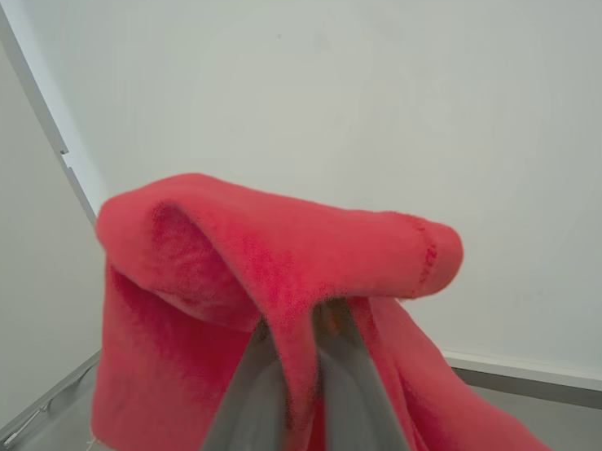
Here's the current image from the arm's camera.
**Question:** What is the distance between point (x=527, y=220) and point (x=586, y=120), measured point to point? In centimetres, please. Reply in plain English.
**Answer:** They're about 13.5cm apart.

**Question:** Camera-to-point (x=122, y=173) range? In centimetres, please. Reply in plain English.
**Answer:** 86.8cm.

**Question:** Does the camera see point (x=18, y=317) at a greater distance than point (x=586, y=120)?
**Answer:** Yes.

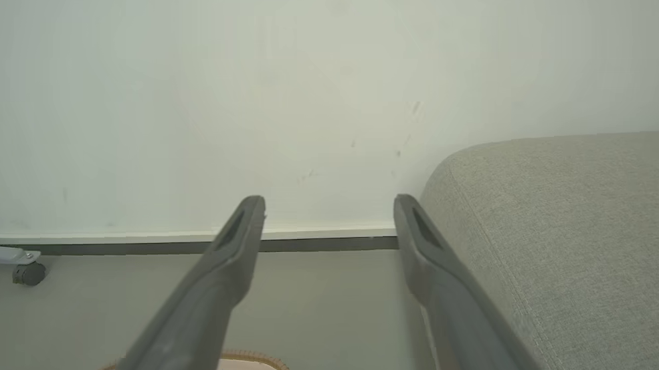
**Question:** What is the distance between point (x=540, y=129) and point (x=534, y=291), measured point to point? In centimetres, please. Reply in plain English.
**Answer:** They're about 44.1cm apart.

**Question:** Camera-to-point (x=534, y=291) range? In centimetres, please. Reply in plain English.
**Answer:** 25.9cm.

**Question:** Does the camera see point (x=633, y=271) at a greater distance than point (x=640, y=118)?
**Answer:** No.

